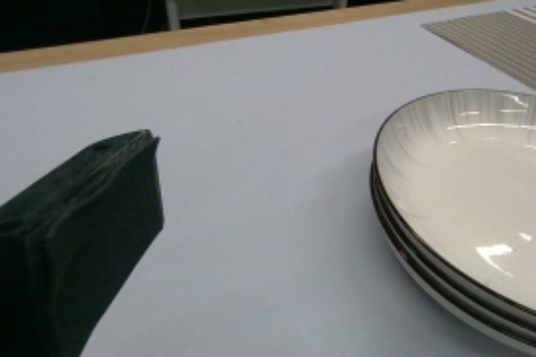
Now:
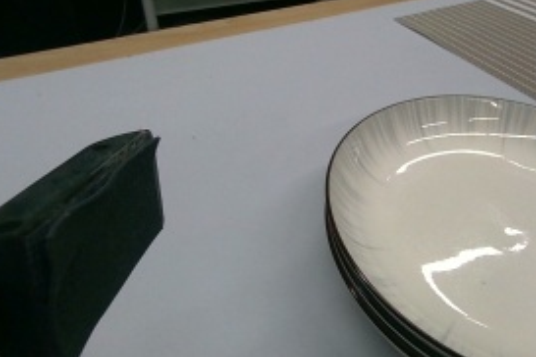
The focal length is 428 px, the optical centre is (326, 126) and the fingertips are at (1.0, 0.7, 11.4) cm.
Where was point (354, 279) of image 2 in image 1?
[405, 242]
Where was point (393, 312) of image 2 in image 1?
[443, 262]
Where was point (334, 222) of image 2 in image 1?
[384, 191]
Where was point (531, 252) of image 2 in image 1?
out of view
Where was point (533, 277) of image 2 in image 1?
out of view
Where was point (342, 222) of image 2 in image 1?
[390, 193]
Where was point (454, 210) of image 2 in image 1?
[488, 190]
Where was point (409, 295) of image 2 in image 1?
[451, 254]
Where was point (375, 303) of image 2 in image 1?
[427, 259]
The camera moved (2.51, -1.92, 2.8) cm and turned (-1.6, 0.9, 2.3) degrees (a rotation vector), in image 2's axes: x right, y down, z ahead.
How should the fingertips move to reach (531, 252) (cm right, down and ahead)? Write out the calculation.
Match in image 1: out of view, so can't triangulate
Estimated depth ≈ 22.2 cm
Right of the camera = (x - centre x) × depth / focal length = (531 - 326) × 22.2 / 428 = 10.6 cm
Down from the camera = (y - centre y) × depth / focal length = (252 - 126) × 22.2 / 428 = 6.5 cm
Offset = (right, down, depth) - fingertips = (10.6, 6.5, 22.2) - (1.0, 0.7, 11.4) = (9.6, 5.8, 10.8) cm
Between the fingers? no
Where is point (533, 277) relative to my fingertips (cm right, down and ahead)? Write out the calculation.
Match in image 1: out of view, so can't triangulate
Estimated depth ≈ 20.9 cm
Right of the camera ≈ 10.2 cm
Down from the camera ≈ 7.5 cm
Offset = (right, down, depth) - fingertips = (10.2, 7.5, 20.9) - (1.0, 0.7, 11.4) = (9.2, 6.8, 9.5) cm
Between the fingers? no
